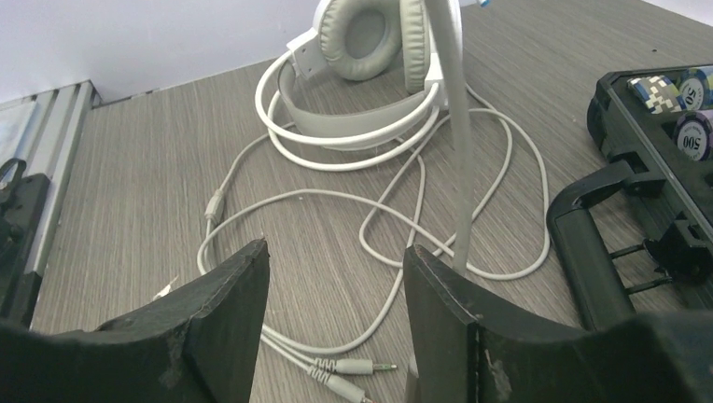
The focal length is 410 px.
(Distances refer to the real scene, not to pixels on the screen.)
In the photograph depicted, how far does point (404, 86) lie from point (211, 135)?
0.705ft

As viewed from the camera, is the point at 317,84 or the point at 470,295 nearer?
the point at 470,295

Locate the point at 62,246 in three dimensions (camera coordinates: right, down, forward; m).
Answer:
(-0.252, 0.039, 0.334)

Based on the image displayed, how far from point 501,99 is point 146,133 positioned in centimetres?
38.1

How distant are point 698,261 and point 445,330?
0.667 feet

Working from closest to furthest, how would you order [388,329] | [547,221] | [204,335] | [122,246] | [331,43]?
[204,335]
[388,329]
[547,221]
[122,246]
[331,43]

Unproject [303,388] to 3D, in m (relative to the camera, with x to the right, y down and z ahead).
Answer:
(-0.031, 0.109, 0.232)

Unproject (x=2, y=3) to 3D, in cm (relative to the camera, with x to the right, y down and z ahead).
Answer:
(-42.3, -23.7, 46.4)

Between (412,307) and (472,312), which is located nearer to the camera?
(472,312)

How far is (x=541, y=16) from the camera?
522 millimetres

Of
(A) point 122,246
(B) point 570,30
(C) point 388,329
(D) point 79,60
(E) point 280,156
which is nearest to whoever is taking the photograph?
(C) point 388,329

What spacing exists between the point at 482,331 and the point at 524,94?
39.0cm

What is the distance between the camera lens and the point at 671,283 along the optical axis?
0.749ft

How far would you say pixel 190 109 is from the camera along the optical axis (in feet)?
1.527

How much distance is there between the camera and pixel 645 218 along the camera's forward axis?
0.865 ft

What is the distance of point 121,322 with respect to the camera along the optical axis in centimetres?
7.7

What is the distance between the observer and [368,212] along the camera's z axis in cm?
32.3

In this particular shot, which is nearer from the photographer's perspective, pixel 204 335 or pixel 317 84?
pixel 204 335

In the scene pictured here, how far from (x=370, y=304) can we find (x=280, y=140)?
8.10 inches

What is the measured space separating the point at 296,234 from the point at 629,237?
0.770 feet

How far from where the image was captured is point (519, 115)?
1.265ft

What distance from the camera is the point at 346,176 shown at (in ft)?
1.160

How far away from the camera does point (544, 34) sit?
0.488 meters
